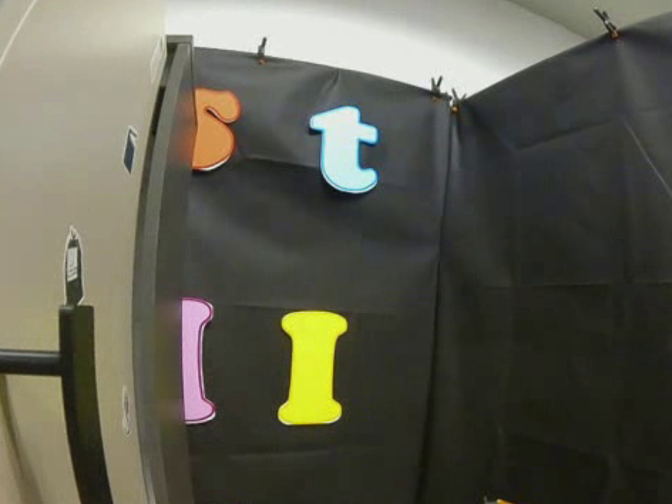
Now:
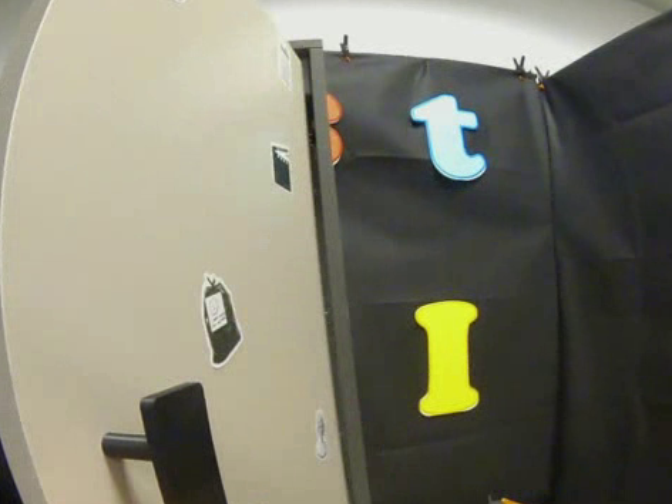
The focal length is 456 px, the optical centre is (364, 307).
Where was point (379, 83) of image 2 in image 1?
[285, 88]
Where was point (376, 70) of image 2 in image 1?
[286, 75]
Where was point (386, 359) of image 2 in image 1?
[248, 361]
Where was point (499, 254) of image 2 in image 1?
[378, 270]
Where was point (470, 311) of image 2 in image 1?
[339, 323]
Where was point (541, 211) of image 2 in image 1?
[429, 232]
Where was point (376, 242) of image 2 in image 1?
[252, 244]
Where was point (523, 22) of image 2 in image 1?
[443, 39]
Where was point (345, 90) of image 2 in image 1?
[248, 91]
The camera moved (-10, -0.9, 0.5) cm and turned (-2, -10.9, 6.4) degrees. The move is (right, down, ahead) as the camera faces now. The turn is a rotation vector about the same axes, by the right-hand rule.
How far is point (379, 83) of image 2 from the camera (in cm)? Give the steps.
Match in image 1: (285, 88)
Lens distortion: too large to triangulate
Estimated depth ~ 93.4 cm
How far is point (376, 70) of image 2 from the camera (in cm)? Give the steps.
Match in image 1: (286, 75)
Lens distortion: too large to triangulate
Estimated depth ~ 93.3 cm
